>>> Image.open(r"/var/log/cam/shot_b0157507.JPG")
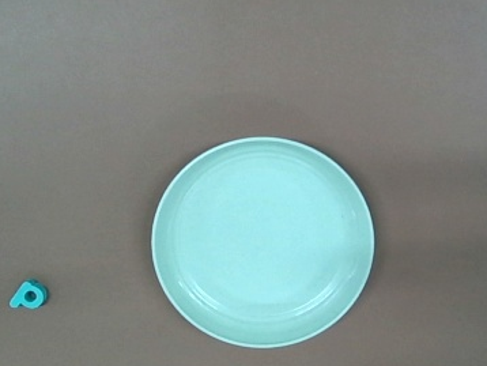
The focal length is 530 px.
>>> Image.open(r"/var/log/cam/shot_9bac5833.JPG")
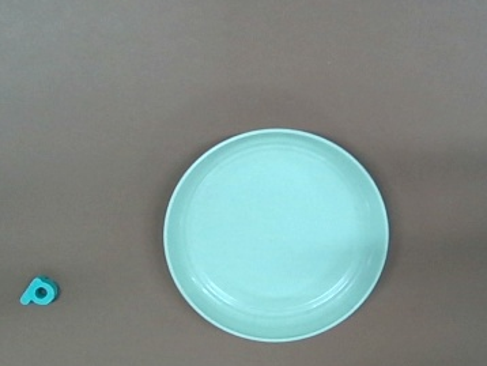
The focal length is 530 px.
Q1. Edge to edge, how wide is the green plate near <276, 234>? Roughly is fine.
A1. 20 centimeters

